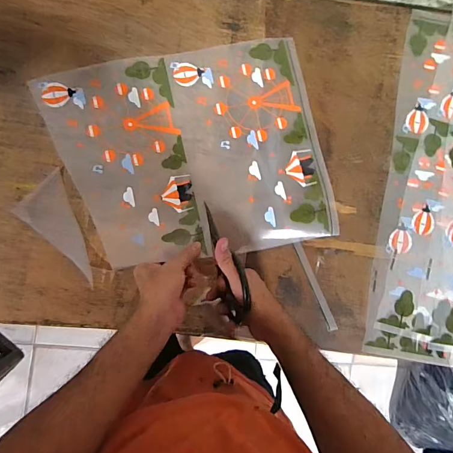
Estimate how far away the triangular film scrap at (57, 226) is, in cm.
55.6
